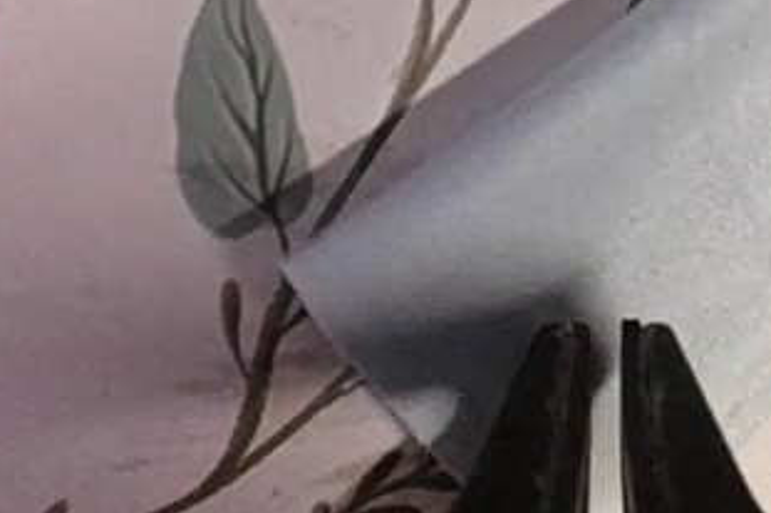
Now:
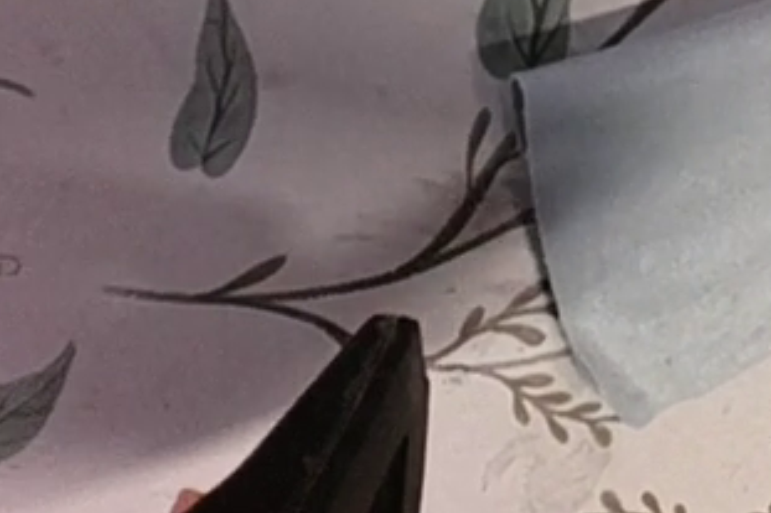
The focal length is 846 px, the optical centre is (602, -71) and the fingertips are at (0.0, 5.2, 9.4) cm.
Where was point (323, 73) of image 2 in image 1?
[13, 286]
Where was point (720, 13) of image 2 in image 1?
[530, 88]
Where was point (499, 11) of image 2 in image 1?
[202, 153]
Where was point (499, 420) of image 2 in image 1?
out of view
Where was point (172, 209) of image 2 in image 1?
out of view
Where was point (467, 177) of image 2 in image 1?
[238, 365]
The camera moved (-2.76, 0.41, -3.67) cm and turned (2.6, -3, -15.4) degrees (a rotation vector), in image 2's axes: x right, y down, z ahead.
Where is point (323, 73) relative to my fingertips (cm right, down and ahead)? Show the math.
Match in image 1: (13, 286)
Lens distortion: too large to triangulate
Depth ≈ 10.4 cm
Right of the camera ≈ -3.6 cm
Down from the camera ≈ 1.9 cm
From the fingertips = (right, down, depth) − fingertips = (-3.6, 1.9, 10.4) − (0.0, 5.2, 9.4) = (-3.6, -3.3, 1.0) cm
Between the fingers? no
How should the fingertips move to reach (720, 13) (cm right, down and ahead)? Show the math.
Match in image 1: (530, 88)
Lens distortion: small
Corrected for the turn = (530, 88) rotated by (-2.6, 3, 15.4) degrees = (529, 108)
Parallax in x = 529 − 720 = -191 px
Pixels from centre = 529 − 602 = -73 px
Depth = (focal length × move right − pixels from centre × move ahead) / parallax = (846 × (-2.76) − (-73) × (-3.67)) / (-191) = (-2334.96 − 267.91) / (-191) = -2602.87 / (-191) = 13.6 cm
Right of the camera = (x − centre x) × depth / focal length = (720 − 602) × 13.6 / 846 = 1.9 cm
Down from the camera = (y − centre y) × depth / focal length = (13 − (-71)) × 13.6 / 846 = 1.4 cm
From the fingertips = (right, down, depth) − fingertips = (1.9, 1.4, 13.6) − (0.0, 5.2, 9.4) = (1.9, -3.8, 4.2) cm
Between the fingers? no
